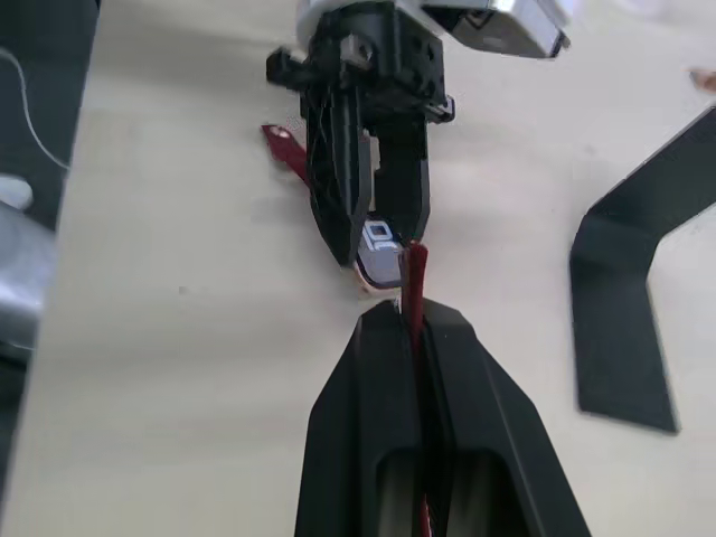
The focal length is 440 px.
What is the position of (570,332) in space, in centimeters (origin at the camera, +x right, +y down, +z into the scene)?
(11.2, 3.5, 22.9)

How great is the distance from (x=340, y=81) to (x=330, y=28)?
0.022m

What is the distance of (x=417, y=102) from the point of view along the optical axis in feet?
0.662

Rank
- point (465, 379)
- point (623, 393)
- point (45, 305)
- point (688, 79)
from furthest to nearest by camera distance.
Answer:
point (688, 79), point (623, 393), point (45, 305), point (465, 379)

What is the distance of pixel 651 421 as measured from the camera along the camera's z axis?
8.39 inches

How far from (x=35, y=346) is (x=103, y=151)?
9.9 centimetres

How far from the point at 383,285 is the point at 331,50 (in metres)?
0.096

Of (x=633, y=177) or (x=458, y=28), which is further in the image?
(x=633, y=177)

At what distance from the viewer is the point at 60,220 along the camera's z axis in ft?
0.621

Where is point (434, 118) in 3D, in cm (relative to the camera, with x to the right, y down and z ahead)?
(3.9, -7.6, 22.2)

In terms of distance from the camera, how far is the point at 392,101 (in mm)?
198

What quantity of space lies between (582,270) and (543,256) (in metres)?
0.023

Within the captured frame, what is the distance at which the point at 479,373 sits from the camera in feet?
0.222

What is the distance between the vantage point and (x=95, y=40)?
0.247m

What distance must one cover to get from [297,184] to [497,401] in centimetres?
18.5

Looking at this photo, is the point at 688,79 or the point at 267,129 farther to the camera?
the point at 688,79

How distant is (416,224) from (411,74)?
6.7cm

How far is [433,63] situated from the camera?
0.645 ft

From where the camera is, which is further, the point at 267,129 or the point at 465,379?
the point at 267,129

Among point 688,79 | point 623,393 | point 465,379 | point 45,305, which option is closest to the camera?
point 465,379

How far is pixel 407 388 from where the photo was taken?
6.5 cm

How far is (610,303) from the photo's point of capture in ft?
0.791

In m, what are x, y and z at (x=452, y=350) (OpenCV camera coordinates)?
(0.015, 0.014, 0.071)
